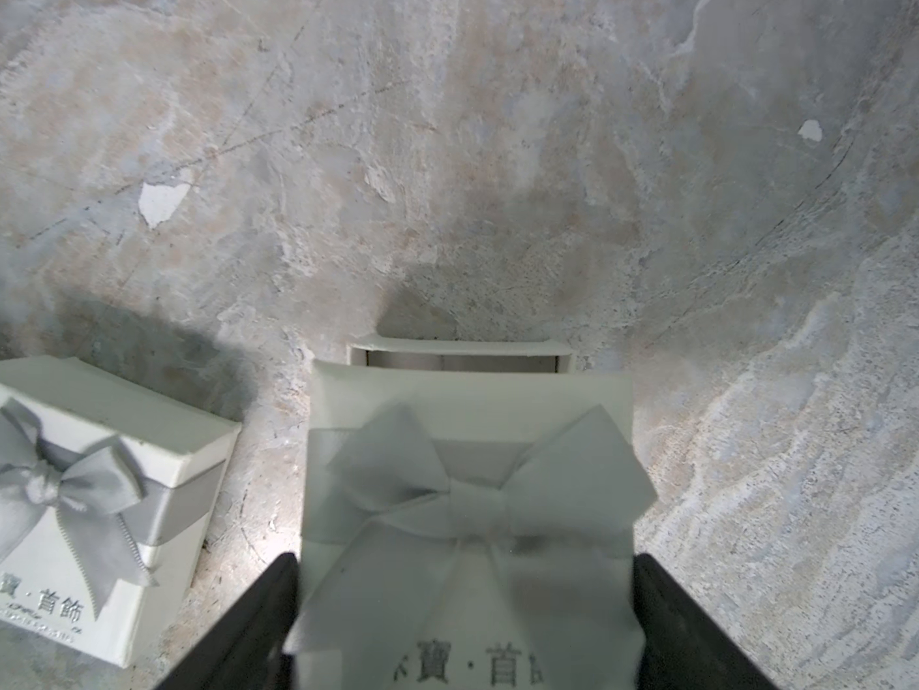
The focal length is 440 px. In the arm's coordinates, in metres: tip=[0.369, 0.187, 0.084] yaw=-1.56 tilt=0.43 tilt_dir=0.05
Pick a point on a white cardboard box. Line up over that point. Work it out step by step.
White cardboard box: at (90, 408)
Going straight down, the gripper lands at: (459, 580)
Offset right in the image ≈ -0.123 m
Offset up in the image ≈ 0.024 m
Image right, in the arm's axes = (cos(yaw), sin(yaw)) = (cos(-1.56), sin(-1.56)) = (0.011, -1.000)
Image up, in the arm's axes = (-sin(yaw), cos(yaw)) = (1.000, 0.011)
Move = offset right × image right + offset up × image up = -0.123 × (0.011, -1.000) + 0.024 × (1.000, 0.011) = (0.023, 0.123) m
New position = tip + move = (0.369, 0.187) + (0.023, 0.123) = (0.392, 0.310) m
Distance to move = √(0.023² + 0.123²) = 0.125 m
Lined up before the move (within 0.02 m)? 0.125 ≥ 0.02, so no
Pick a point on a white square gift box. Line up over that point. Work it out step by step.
White square gift box: at (87, 476)
Going straight down, the gripper lands at: (459, 580)
Offset right in the image ≈ -0.119 m
Offset up in the image ≈ 0.005 m
Image right, in the arm's axes = (cos(yaw), sin(yaw)) = (cos(-1.56), sin(-1.56)) = (0.011, -1.000)
Image up, in the arm's axes = (-sin(yaw), cos(yaw)) = (1.000, 0.011)
Move = offset right × image right + offset up × image up = -0.119 × (0.011, -1.000) + 0.005 × (1.000, 0.011) = (0.004, 0.119) m
New position = tip + move = (0.369, 0.187) + (0.004, 0.119) = (0.373, 0.306) m
Distance to move = √(0.004² + 0.119²) = 0.119 m
Lined up before the move (within 0.02 m)? 0.119 ≥ 0.02, so no
